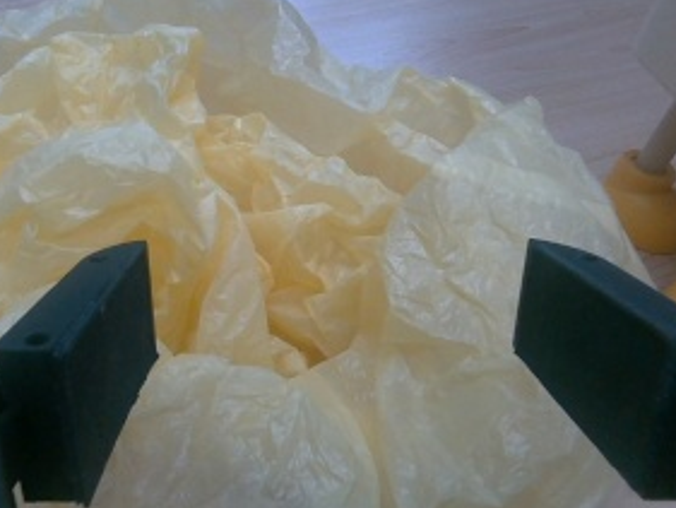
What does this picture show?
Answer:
A heap of thin, wrinkled, pale yellow plastic lies on a light wood-look floor, with two dark gripper fingers at the sides and part of a pole with a yellow-orange foot at the right edge.
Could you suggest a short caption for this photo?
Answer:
Crumpled pale yellow plastic between two dark gripper fingers.
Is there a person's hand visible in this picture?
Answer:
No, there is no hand in view.
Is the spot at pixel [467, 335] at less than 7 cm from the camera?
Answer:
no
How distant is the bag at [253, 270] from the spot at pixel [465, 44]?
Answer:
Straight-line distance, the spot at pixel [465, 44] to the bag at [253, 270]: 30.0 cm.
